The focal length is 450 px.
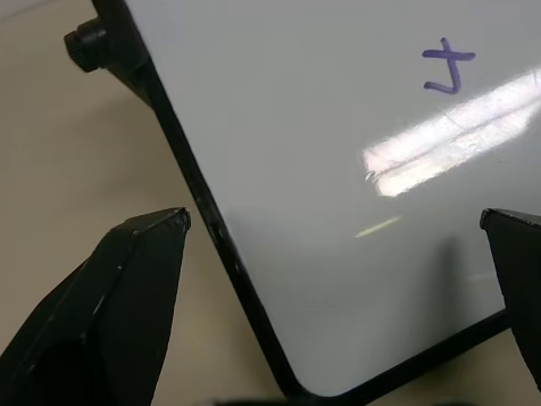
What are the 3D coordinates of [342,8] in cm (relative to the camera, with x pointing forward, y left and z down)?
(13.1, -2.2, -5.8)

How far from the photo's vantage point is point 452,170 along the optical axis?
0.12 meters

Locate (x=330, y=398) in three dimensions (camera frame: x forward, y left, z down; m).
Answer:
(0.111, -0.015, 0.048)

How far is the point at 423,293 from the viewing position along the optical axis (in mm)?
113

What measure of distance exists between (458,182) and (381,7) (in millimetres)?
57

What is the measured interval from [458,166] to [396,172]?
0.02 metres

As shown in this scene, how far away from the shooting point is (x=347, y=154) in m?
0.12

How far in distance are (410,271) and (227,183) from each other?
5.4 cm

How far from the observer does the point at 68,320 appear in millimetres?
64

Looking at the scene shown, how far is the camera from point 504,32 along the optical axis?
125mm

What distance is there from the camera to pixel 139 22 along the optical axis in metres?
0.14

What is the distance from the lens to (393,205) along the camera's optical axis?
11.8 cm

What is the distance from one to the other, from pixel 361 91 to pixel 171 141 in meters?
0.06

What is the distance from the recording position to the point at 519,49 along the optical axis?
12.4cm

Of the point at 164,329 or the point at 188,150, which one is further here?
the point at 188,150

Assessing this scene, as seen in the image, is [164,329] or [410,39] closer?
[164,329]

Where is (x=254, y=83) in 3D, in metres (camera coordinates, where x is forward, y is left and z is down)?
(0.128, 0.005, -0.034)

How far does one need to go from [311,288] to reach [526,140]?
7.2 cm

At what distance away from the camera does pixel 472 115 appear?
0.12 m

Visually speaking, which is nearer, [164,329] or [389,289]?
[164,329]

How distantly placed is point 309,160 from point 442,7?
0.205 feet
